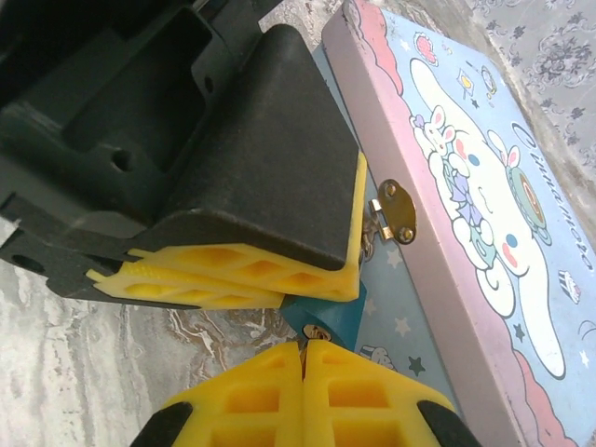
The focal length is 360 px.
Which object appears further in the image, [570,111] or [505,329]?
[570,111]

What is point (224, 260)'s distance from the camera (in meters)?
0.068

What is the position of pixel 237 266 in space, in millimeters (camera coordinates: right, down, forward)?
(-12, 8, 70)

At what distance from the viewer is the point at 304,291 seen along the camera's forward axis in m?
0.089

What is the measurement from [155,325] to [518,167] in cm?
17.9

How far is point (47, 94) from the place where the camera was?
0.128ft

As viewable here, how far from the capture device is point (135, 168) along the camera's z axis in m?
0.046

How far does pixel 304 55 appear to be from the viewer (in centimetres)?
8.2

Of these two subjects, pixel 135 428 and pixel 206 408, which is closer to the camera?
pixel 206 408

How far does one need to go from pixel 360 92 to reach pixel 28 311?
0.145m

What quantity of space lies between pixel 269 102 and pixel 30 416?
0.132m

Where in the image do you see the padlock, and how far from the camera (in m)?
(337, 315), 0.099 m

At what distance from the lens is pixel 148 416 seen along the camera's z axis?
0.443 ft

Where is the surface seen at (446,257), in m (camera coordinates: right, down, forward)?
(0.048, 0.011, 0.117)

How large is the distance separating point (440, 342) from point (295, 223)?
0.084 meters

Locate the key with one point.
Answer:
[304, 349]

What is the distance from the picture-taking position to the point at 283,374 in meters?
0.074

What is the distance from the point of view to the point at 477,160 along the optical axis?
15.2 cm

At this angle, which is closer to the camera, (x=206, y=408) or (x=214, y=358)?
(x=206, y=408)
